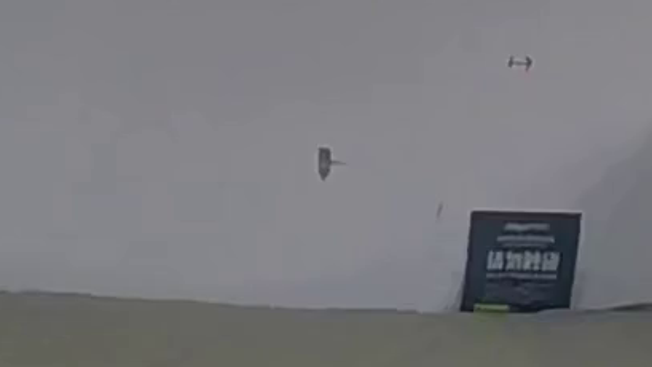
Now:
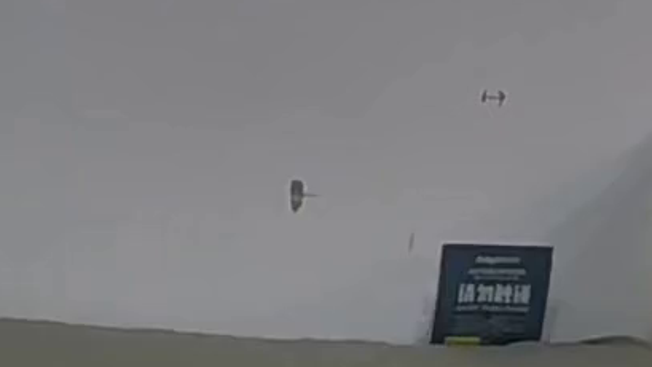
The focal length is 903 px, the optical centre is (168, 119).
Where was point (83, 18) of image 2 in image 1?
out of view
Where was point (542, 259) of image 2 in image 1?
[571, 226]
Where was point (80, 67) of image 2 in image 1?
[106, 38]
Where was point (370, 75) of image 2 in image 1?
[396, 43]
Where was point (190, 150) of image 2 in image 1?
[217, 120]
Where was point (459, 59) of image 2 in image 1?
[485, 26]
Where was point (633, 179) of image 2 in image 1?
out of view
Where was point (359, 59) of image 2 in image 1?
[385, 27]
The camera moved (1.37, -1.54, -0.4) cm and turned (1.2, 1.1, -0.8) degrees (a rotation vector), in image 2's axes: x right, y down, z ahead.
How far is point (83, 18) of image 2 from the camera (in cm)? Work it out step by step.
Same point in image 1: out of view, so can't triangulate
Estimated depth ≈ 121.5 cm
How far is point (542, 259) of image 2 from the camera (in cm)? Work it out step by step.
Same point in image 1: (571, 226)
Lens distortion: too large to triangulate
Estimated depth ≈ 126.2 cm
